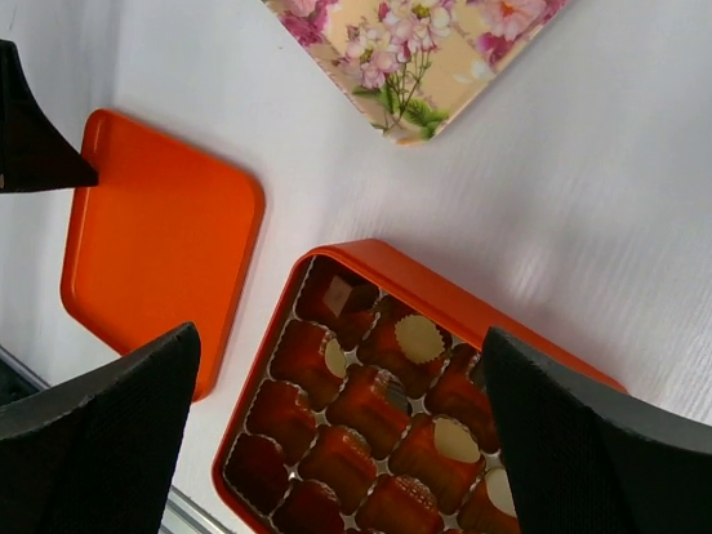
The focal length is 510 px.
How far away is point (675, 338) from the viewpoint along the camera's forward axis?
237mm

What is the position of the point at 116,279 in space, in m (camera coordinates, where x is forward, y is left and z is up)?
(0.420, 0.201, -0.010)

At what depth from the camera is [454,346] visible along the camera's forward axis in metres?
0.248

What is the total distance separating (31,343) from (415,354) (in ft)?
1.393

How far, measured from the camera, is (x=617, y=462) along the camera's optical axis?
7.5cm

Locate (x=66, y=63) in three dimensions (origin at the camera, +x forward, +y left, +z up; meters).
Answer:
(0.419, 0.243, 0.170)

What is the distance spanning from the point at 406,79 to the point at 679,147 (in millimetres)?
138

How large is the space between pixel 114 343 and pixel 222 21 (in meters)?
0.273

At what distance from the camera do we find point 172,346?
125 millimetres

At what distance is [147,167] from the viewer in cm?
38.7

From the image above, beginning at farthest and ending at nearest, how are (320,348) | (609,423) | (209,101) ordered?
(209,101) > (320,348) > (609,423)

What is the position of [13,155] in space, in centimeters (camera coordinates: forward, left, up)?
(34.9, 24.0, 7.8)

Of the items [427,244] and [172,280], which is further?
[172,280]

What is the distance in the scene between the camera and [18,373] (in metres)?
0.515

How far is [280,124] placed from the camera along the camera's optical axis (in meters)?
0.326

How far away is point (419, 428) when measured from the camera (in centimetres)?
26.0

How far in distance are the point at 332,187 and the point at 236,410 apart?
0.146 meters

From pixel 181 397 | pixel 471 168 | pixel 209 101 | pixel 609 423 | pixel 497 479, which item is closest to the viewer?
pixel 609 423

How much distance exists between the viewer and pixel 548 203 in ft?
0.840

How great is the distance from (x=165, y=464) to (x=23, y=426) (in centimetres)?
5.2

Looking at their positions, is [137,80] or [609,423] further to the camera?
[137,80]

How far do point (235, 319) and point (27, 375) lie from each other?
29.8 cm

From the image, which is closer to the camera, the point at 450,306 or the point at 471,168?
the point at 450,306
